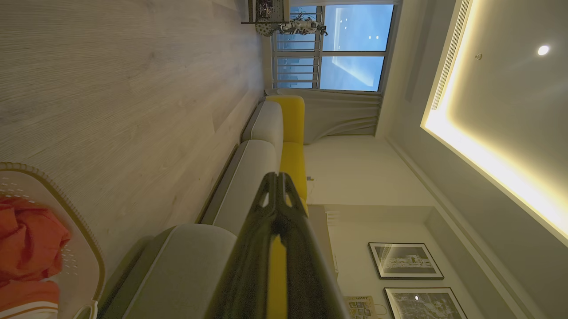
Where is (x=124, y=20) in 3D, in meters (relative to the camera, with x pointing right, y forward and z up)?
(-0.464, 0.618, 0.389)

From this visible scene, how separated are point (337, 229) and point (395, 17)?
3.306 m

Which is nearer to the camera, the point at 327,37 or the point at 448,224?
the point at 448,224

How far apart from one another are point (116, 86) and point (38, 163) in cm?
28.9

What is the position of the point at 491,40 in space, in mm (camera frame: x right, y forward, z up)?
(2427, 2360, 1299)

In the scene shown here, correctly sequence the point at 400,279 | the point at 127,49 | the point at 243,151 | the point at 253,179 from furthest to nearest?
1. the point at 400,279
2. the point at 243,151
3. the point at 253,179
4. the point at 127,49

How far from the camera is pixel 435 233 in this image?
8.010 feet

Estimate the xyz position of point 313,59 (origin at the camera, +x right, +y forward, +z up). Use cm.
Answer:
(53.6, 373.1, 160.3)

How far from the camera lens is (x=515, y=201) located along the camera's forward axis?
180.4 cm

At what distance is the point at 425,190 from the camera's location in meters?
2.755

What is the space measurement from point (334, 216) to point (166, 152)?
2.153 metres

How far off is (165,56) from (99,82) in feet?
1.156

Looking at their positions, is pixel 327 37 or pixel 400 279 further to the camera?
pixel 327 37

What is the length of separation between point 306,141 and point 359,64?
1.619m

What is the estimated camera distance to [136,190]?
27.20 inches

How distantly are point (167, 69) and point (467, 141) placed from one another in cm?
330.8

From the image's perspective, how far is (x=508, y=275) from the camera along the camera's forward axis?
69.29 inches

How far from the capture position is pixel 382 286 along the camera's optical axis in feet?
6.479

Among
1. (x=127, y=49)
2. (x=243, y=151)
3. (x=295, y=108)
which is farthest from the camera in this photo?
(x=295, y=108)

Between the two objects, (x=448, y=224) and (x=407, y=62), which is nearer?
(x=448, y=224)

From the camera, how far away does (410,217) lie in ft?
8.550

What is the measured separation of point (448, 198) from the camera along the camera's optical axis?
8.626 feet

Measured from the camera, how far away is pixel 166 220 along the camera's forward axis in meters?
0.864
